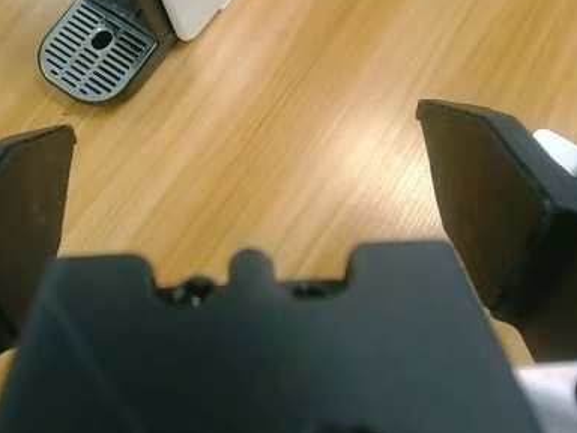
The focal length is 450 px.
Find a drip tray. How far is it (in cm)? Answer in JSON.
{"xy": [95, 53], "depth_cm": 36.2}
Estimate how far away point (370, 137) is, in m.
0.36
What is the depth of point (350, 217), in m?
0.34
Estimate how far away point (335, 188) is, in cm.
35.1
